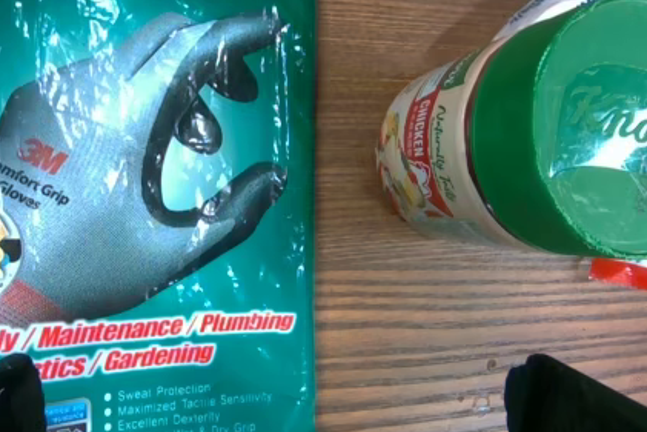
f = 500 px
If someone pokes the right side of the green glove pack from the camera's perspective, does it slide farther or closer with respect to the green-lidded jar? farther
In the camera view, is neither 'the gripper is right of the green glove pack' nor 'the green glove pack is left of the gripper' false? yes
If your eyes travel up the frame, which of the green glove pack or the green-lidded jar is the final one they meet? the green glove pack
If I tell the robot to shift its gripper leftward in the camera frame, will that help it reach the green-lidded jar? no
